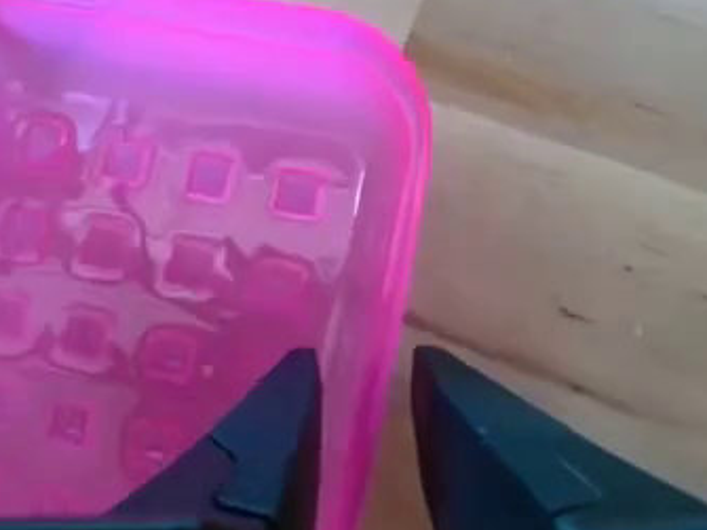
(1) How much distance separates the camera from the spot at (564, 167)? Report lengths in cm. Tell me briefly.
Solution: About 14.1 cm.
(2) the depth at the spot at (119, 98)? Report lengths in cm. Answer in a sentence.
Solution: Its depth is about 12.7 cm.
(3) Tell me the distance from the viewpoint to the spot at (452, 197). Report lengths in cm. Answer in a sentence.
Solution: It's about 14.2 cm away.
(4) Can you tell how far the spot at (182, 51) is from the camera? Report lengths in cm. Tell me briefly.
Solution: Close to 12.8 cm.
